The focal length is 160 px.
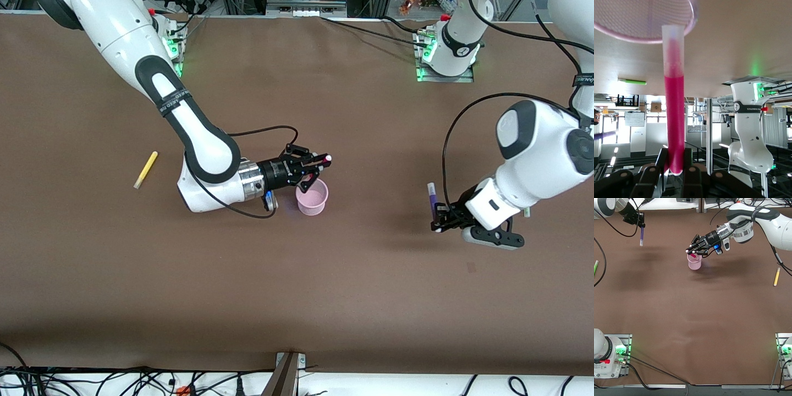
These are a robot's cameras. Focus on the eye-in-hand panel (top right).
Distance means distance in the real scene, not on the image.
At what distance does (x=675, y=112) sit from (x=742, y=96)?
62.0 centimetres

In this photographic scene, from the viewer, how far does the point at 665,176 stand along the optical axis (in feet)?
0.46

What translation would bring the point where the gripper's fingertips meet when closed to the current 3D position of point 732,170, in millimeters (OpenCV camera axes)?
(195, 265, 562)

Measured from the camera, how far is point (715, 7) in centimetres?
24.4

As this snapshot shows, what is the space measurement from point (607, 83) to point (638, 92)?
0.947 ft

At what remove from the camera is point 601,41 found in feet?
1.14

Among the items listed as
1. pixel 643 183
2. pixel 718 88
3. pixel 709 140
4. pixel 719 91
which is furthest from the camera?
pixel 709 140

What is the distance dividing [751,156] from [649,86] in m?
0.60

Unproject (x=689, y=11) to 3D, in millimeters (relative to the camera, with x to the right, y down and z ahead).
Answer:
(-3, -79, 143)

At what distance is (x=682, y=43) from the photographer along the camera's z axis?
0.10 m

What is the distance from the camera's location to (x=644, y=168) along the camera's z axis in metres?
0.12

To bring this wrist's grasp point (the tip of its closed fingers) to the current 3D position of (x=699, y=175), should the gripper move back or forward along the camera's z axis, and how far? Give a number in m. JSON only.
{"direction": "back", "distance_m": 0.053}

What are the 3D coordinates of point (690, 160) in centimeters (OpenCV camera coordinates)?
(-0.2, 5.2, 13.3)

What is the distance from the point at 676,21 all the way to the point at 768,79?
63.2cm

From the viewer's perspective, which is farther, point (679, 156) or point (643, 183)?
point (679, 156)

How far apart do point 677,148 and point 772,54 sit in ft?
1.31

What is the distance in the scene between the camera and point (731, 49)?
0.40m

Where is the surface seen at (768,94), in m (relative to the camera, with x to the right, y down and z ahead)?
(0.320, -0.016, 0.683)

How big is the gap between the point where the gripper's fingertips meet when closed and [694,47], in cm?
29.0

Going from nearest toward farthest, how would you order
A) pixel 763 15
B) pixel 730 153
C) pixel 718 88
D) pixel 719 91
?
1. pixel 763 15
2. pixel 730 153
3. pixel 718 88
4. pixel 719 91

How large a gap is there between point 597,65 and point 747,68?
1.646 ft

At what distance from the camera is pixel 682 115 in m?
0.12

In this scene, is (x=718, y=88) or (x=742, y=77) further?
(x=718, y=88)

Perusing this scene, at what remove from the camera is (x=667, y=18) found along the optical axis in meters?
0.15

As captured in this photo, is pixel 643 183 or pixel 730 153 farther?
pixel 730 153

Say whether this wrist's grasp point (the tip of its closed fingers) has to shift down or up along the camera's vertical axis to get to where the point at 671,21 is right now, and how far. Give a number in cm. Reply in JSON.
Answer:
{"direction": "up", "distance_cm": 13.5}

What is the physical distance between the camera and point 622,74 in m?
0.63
